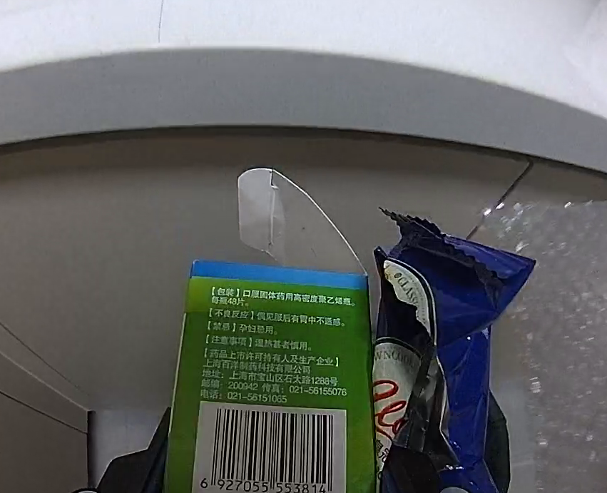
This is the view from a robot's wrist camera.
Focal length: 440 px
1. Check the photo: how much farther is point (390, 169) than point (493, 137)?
about 4.9 cm
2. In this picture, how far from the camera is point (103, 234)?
about 25.6 cm
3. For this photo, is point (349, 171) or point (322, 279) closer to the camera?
point (322, 279)
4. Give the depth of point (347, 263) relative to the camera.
about 12.2 cm
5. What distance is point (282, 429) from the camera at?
about 8.6 cm
